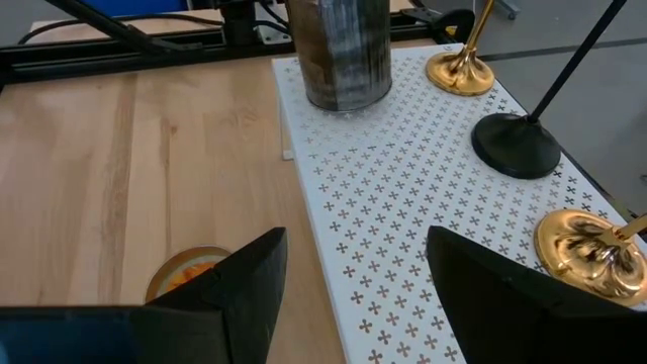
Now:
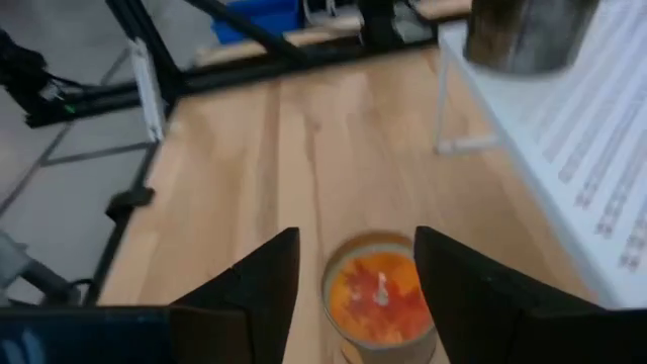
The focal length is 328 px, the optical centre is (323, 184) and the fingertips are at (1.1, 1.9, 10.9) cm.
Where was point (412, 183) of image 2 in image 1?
[260, 189]
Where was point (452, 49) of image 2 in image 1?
[280, 80]
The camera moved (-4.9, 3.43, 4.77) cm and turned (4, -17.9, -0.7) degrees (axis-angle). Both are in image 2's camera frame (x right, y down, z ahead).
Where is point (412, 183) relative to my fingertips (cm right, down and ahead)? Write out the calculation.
In image 1: (260, 189)
Lens distortion: small
With the camera's turn undone = (260, 189) rotated by (-4, 17.9, 0.7) degrees = (363, 212)
Shift in x = 363 - 412 = -49 px
Pixels from centre = 363 - 323 = 40 px
Depth = (focal length × move right - pixels from centre × move ahead) / shift = (328 × (-4.9) - 40 × 4.77) / (-49) = (-1607.2 - 190.8) / (-49) = -1798 / (-49) = 36.7 cm
Right of the camera = (x - centre x) × depth / focal length = (412 - 323) × 36.7 / 328 = 10.0 cm
Down from the camera = (y - centre y) × depth / focal length = (183 - 184) × 36.7 / 328 = -0.1 cm
Offset = (right, down, depth) - fingertips = (10.0, -0.1, 36.7) - (1.1, 1.9, 10.9) = (8.9, -2.0, 25.8) cm
If I closed now, would that point be between the fingertips? no
